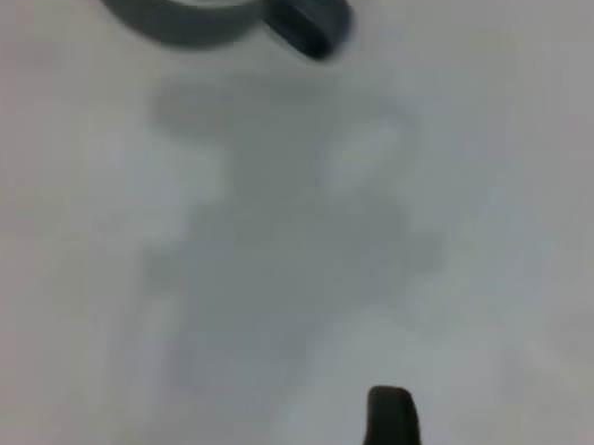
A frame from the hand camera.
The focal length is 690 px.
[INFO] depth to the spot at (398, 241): 37.0 centimeters
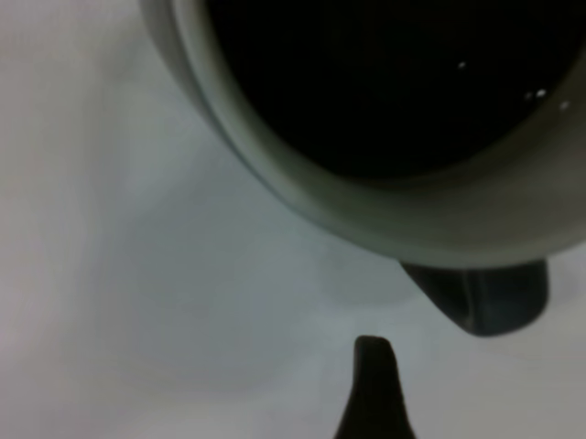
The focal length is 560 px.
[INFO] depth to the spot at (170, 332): 18.4 centimeters
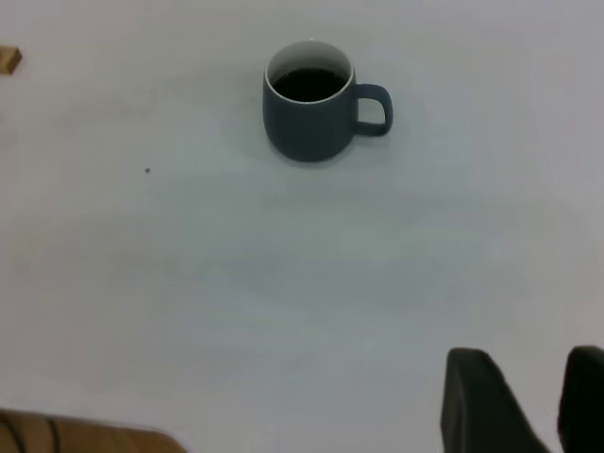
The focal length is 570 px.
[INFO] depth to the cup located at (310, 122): 51.2 centimeters
